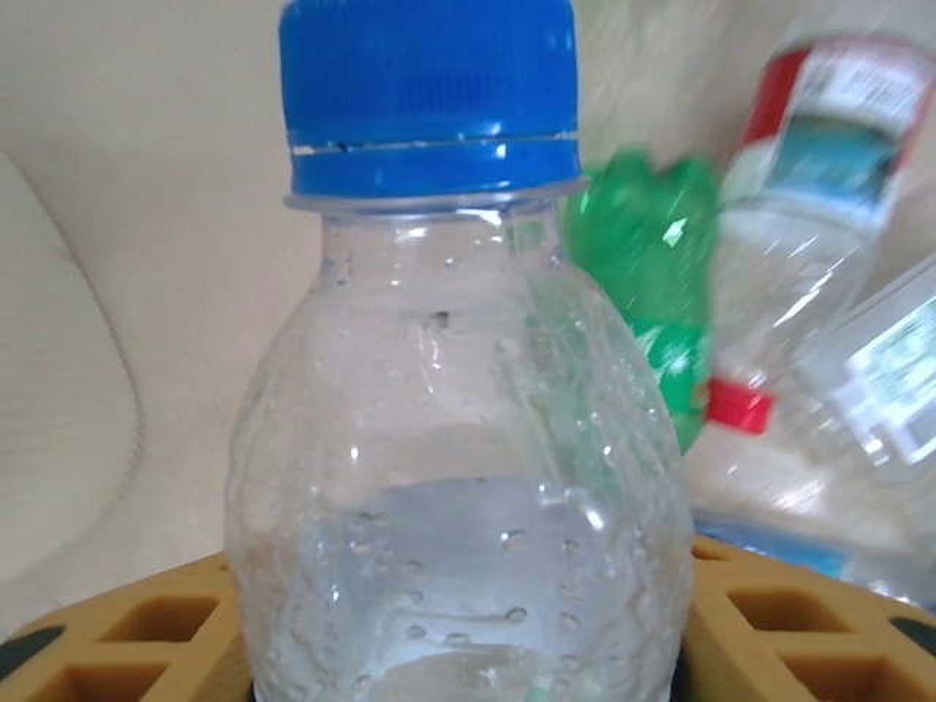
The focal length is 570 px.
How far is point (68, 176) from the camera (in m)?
0.25
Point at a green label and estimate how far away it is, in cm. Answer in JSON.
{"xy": [677, 350], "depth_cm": 20.6}
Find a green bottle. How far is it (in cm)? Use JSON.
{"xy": [641, 233], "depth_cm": 21.6}
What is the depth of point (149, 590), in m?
0.07
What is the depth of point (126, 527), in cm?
24.9
